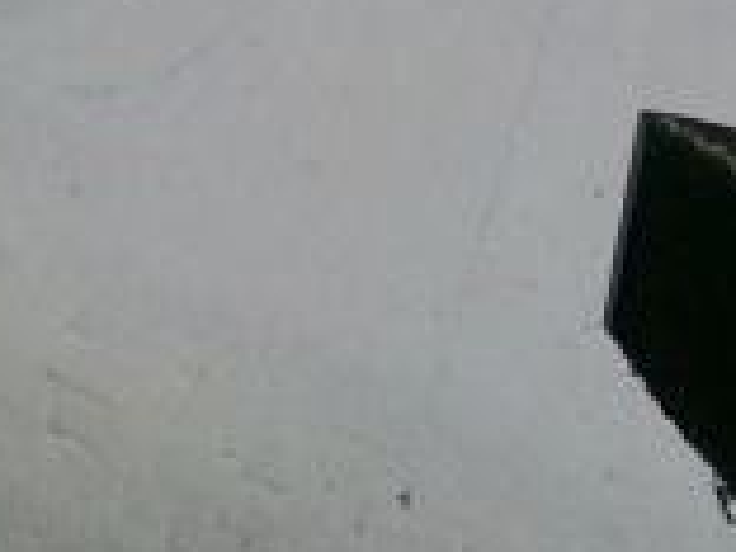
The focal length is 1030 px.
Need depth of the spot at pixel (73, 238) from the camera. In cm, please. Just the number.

19.7

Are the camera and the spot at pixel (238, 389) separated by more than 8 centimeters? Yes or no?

yes

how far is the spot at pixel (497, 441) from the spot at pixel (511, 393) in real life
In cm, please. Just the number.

1.1

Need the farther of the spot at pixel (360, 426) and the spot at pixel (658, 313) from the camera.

spot at pixel (360, 426)

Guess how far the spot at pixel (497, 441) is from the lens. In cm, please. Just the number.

19.4

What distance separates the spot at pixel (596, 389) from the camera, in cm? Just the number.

20.7

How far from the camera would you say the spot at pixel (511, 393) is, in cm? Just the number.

20.1

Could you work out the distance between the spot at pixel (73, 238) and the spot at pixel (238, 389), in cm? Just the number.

4.5

